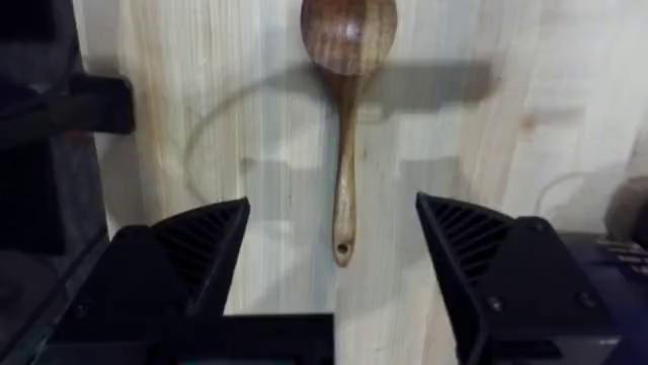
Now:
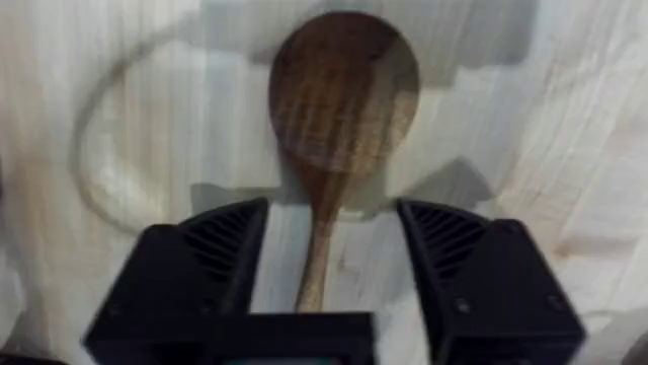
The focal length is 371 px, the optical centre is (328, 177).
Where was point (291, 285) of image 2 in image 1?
[331, 177]
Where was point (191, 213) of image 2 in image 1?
[258, 127]
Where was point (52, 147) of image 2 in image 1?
[169, 90]
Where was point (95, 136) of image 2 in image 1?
[195, 78]
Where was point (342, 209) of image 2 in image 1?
[359, 109]
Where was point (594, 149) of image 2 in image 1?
[531, 38]
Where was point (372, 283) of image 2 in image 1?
[389, 168]
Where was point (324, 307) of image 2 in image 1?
[357, 194]
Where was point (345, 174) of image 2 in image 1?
[357, 77]
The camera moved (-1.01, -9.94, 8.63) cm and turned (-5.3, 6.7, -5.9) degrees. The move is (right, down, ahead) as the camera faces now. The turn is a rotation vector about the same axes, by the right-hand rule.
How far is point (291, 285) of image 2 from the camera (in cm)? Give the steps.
In image 1: (331, 177)
Lens distortion: small
Corrected for the turn = (331, 177) rotated by (5.3, -6.7, 5.9) degrees = (289, 141)
Parallax in y = 141 - 285 = -144 px
Pixels from centre = 141 - 177 = -36 px
Depth = (focal length × move down - pixels from centre × move ahead) / parallax = (371 × (-9.94) - (-36) × 8.63) / (-144) = (-3687.74 - (-310.68)) / (-144) = -3377.06 / (-144) = 23.5 cm
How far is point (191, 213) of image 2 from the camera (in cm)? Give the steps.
In image 1: (258, 127)
Lens distortion: small
Corrected for the turn = (258, 127) rotated by (5.3, -6.7, 5.9) degrees = (218, 80)
Parallax in y = 80 - 213 = -133 px
Pixels from centre = 80 - 177 = -97 px
Depth = (focal length × move down - pixels from centre × move ahead) / parallax = (371 × (-9.94) - (-97) × 8.63) / (-133) = (-3687.74 - (-837.11)) / (-133) = -2850.63 / (-133) = 21.4 cm
